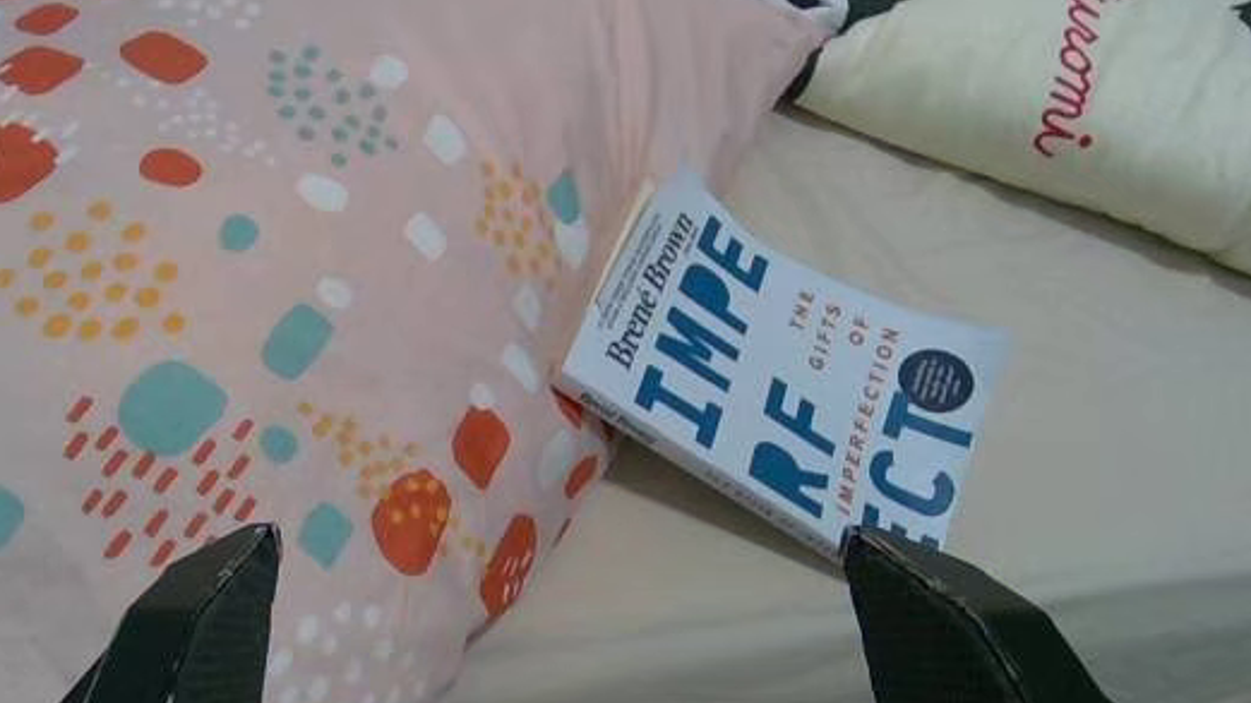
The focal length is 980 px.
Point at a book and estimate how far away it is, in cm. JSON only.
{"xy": [783, 377], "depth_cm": 46.9}
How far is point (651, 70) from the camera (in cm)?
51.1
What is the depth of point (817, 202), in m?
0.602
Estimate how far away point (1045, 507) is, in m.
0.486
